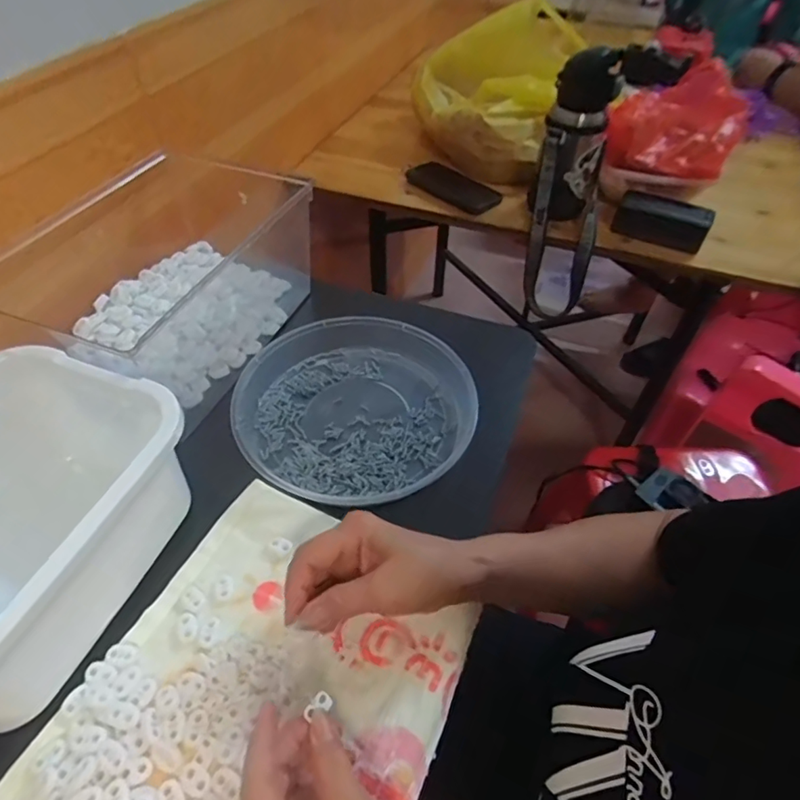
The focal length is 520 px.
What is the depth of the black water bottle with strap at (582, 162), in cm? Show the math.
Opposite edges: (649, 47), (526, 308)
Physical size ≈ 44.2 cm
Apparent size = √((649 − 526)² + (308 − 47)²) = 289 px
Depth = focal length × physical size ÷ apparent size = 520 × 44.2 ÷ 289 = 79.5 cm
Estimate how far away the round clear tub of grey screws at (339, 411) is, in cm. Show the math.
Opposite edges: (230, 411), (477, 411)
Physical size ≈ 25.2 cm
Apparent size = 477 − 230 = 247 px
Depth = focal length × physical size ÷ apparent size = 520 × 25.2 ÷ 247 = 53.1 cm
